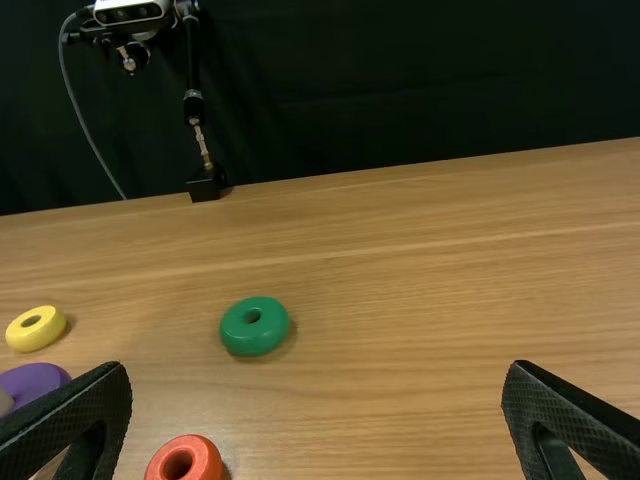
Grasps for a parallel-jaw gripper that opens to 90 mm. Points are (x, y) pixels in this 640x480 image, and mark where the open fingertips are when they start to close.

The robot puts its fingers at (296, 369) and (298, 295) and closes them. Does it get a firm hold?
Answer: No

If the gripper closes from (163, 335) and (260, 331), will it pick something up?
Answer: No

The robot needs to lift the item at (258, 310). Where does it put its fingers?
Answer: [[210, 347], [300, 315]]

